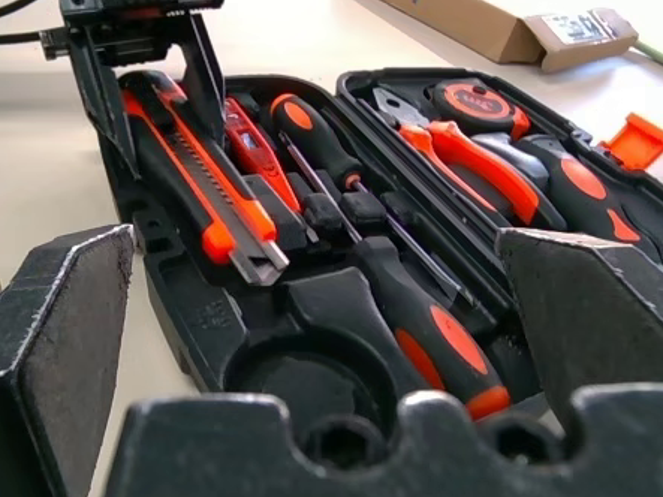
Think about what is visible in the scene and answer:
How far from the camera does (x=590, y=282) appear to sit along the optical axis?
7.8 centimetres

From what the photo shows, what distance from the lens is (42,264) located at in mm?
71

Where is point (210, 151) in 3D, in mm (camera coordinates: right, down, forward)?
(-55, -44, 261)

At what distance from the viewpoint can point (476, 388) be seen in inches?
8.30

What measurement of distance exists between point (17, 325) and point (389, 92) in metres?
0.36

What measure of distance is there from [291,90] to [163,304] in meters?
0.20

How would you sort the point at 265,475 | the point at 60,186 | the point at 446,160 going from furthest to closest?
1. the point at 446,160
2. the point at 60,186
3. the point at 265,475

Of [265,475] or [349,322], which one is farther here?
[349,322]

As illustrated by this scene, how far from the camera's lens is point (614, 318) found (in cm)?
7.4

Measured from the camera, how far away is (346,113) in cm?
34.3

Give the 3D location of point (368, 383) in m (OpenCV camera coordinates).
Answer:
(0.013, 0.048, 0.214)

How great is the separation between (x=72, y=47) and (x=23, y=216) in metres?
0.08

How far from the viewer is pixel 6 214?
0.24 meters

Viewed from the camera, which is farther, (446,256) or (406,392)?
(446,256)

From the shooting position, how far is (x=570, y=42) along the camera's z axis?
1.837 feet

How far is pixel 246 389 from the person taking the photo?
7.85 inches

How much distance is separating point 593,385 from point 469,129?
0.33 meters

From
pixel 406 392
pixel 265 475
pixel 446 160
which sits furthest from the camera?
pixel 446 160

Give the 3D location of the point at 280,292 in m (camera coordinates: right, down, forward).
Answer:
(-0.020, 0.017, 0.230)

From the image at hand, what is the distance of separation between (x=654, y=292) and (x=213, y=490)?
5.4 centimetres

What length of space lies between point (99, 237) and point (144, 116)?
7.84 inches

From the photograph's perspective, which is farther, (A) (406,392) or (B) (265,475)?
(A) (406,392)

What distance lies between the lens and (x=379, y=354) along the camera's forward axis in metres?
0.21
